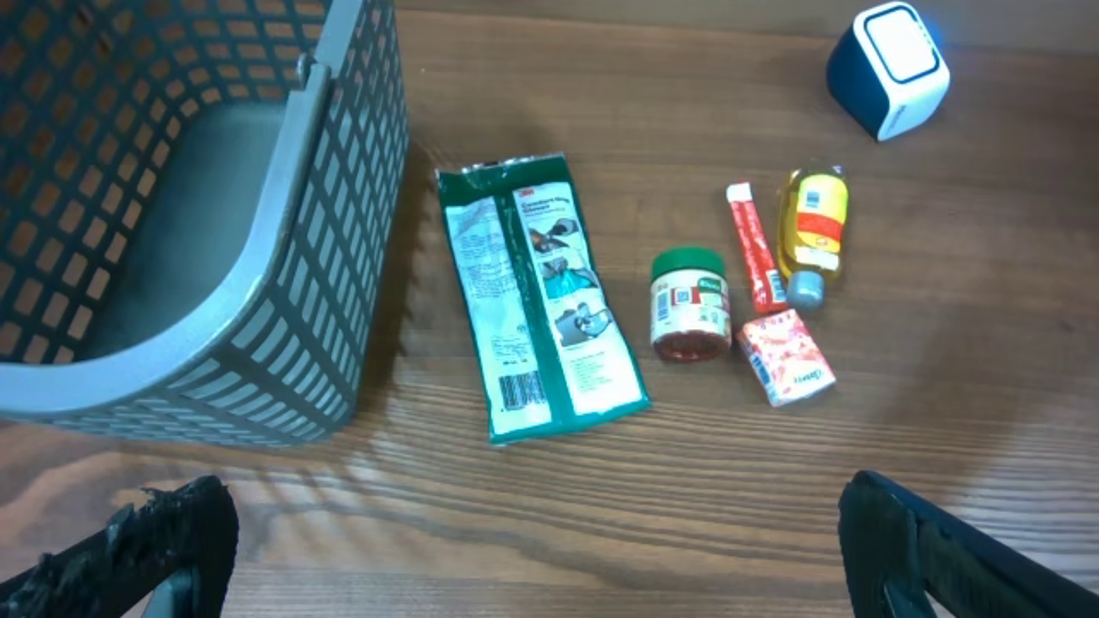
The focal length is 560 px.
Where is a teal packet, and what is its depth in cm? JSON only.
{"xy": [555, 357], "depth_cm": 48.8}
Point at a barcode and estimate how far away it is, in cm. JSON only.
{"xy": [521, 387], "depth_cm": 47.4}
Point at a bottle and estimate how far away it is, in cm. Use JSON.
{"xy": [814, 194], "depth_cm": 54.1}
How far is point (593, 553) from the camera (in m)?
0.434
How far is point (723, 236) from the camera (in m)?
0.570
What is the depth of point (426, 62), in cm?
67.3
